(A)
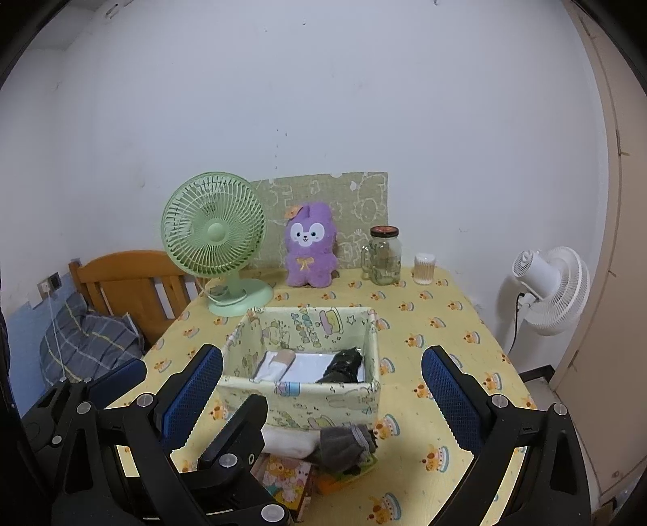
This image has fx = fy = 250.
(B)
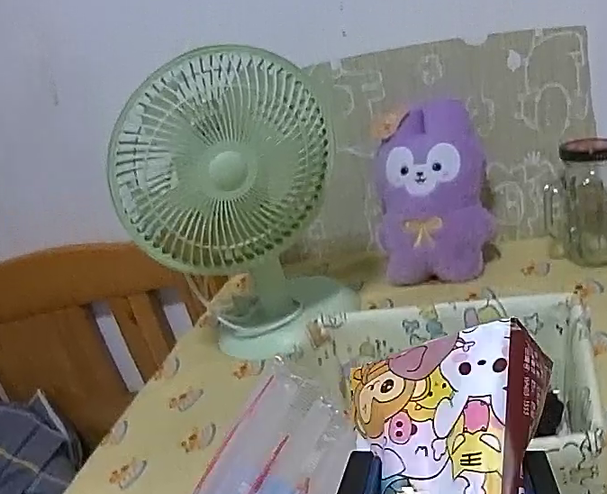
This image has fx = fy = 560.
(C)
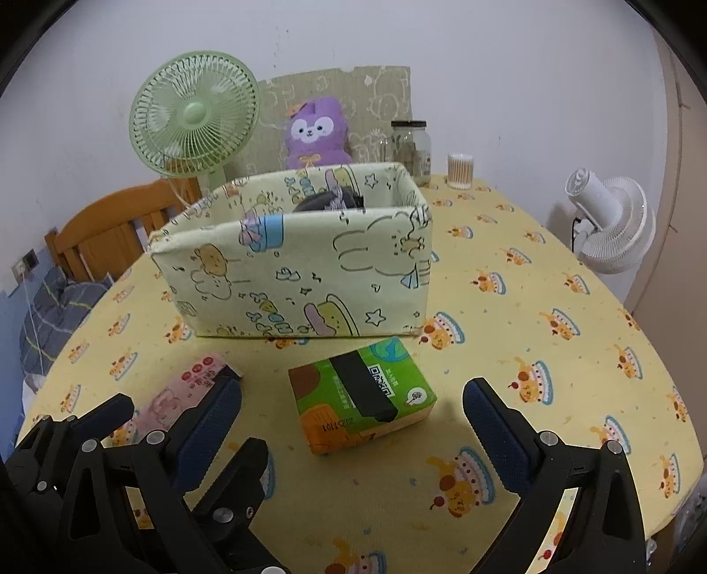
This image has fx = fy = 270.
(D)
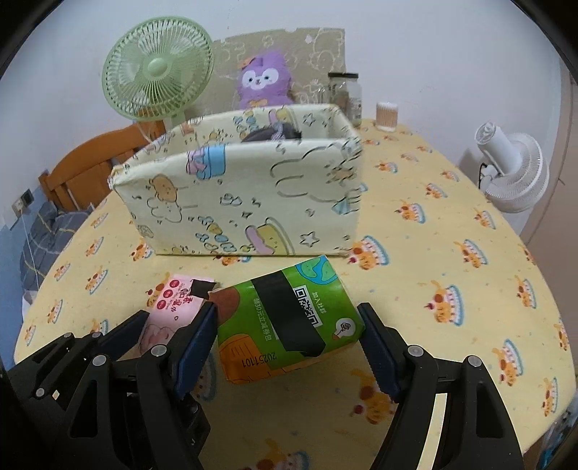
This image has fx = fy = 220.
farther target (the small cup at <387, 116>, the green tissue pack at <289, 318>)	the small cup
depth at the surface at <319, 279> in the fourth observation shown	11.7 cm
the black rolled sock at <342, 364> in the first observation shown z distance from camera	34.2 cm
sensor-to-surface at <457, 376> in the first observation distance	8.0 cm
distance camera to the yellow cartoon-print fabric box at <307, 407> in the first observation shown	25.3 cm
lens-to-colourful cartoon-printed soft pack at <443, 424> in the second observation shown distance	10.6 cm
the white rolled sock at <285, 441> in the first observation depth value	21.3 cm
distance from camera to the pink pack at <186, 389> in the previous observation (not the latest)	16.1 cm
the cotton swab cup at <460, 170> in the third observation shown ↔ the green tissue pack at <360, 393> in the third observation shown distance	51.3 cm
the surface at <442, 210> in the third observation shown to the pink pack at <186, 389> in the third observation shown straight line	40.5 cm
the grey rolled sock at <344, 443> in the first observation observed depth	21.1 cm
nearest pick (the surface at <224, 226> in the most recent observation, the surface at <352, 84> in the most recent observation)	the surface at <224, 226> in the most recent observation
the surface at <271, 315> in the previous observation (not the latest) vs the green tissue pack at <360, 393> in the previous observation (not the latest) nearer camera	the green tissue pack at <360, 393> in the previous observation (not the latest)
